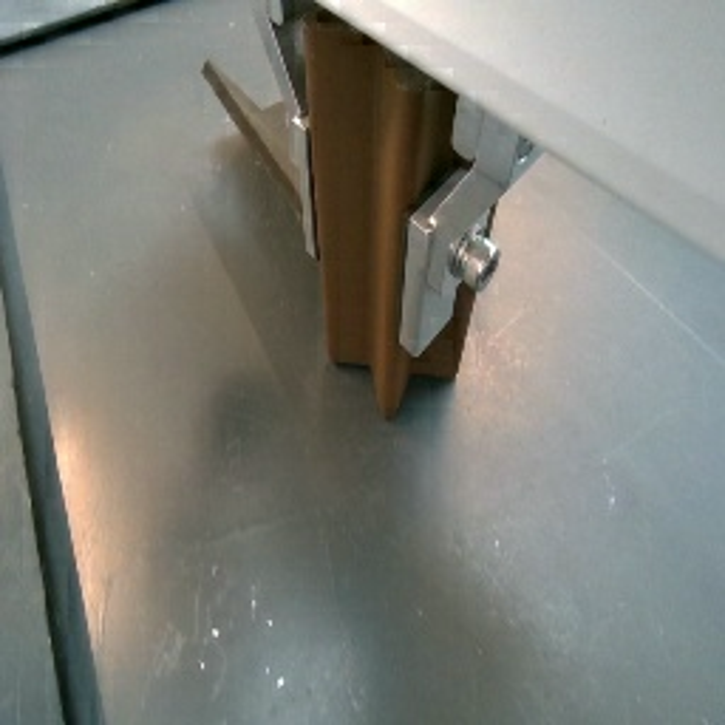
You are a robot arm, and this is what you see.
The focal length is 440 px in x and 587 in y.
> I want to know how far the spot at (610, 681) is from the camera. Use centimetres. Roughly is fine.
Around 13 centimetres.
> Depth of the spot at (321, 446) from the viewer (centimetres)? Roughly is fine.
Around 17 centimetres.
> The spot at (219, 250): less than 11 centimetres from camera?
No.
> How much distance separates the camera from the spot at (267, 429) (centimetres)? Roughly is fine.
Around 17 centimetres.
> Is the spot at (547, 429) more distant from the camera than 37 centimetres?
No.
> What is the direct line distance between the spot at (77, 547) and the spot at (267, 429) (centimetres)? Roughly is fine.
Around 7 centimetres.
